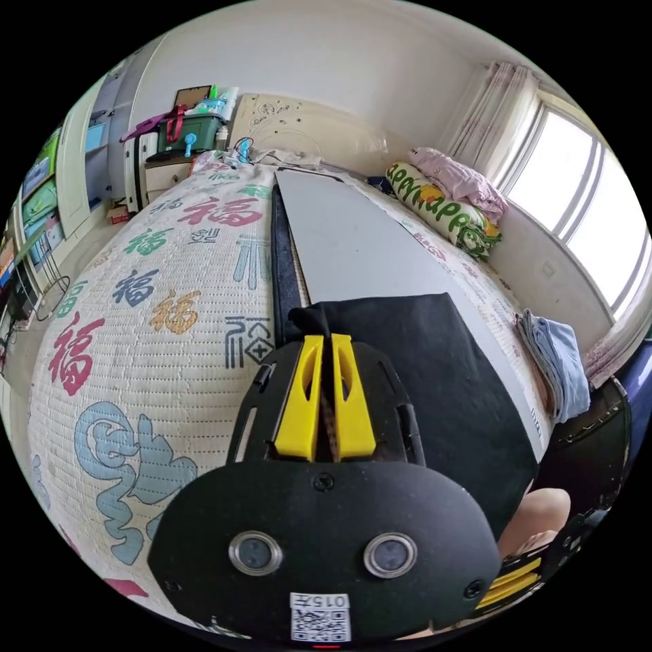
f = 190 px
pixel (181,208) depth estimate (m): 0.54
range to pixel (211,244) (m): 0.43
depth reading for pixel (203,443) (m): 0.20
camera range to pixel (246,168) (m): 1.16
